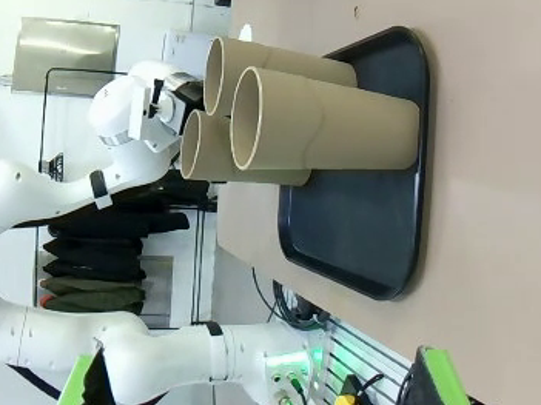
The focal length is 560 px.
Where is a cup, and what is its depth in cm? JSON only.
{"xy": [293, 120], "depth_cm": 43.2}
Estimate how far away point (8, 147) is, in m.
3.99
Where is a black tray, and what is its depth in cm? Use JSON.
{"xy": [352, 224], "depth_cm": 60.8}
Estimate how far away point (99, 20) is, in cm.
411.3
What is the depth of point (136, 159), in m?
0.90
